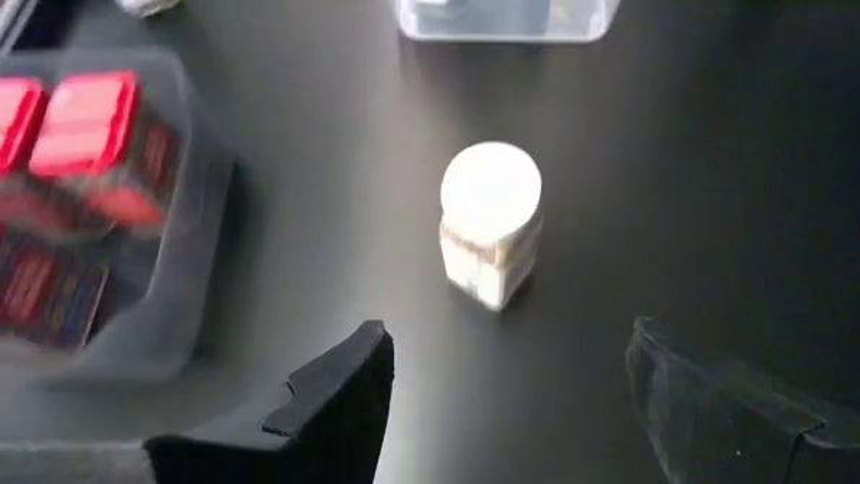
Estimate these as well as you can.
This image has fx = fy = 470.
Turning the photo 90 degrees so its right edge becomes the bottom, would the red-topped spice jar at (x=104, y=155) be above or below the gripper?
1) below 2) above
2)

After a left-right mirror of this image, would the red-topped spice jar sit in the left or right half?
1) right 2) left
1)

